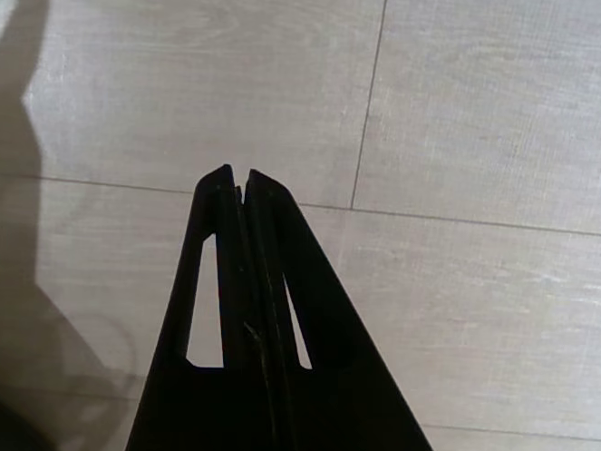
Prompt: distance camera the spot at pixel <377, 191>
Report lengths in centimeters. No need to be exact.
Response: 51 centimeters

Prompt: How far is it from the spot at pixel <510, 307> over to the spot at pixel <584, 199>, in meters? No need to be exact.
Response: 0.11 meters

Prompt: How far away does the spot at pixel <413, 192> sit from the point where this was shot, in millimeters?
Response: 517 millimeters

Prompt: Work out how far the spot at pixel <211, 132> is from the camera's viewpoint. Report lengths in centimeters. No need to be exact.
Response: 47 centimeters

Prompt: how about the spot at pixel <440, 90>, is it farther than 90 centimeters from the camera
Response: No

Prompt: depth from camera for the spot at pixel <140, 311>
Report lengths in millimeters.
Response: 501 millimeters

